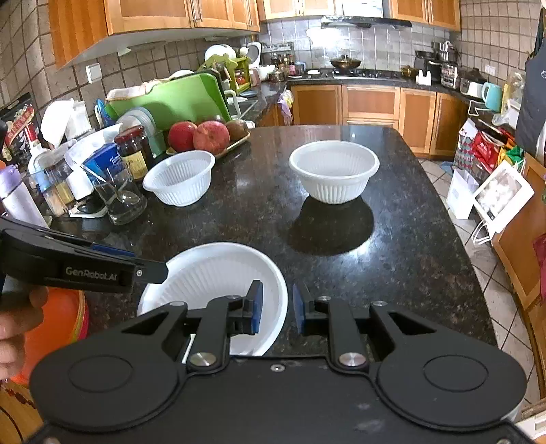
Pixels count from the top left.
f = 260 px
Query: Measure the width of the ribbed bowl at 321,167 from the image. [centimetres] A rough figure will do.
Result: 11 cm
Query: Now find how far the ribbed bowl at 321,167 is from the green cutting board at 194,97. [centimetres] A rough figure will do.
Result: 46 cm
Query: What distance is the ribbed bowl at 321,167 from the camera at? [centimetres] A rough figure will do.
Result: 40 cm
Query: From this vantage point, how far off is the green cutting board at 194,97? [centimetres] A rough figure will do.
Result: 62 cm
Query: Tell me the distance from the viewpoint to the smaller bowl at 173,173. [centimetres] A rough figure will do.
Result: 44 cm
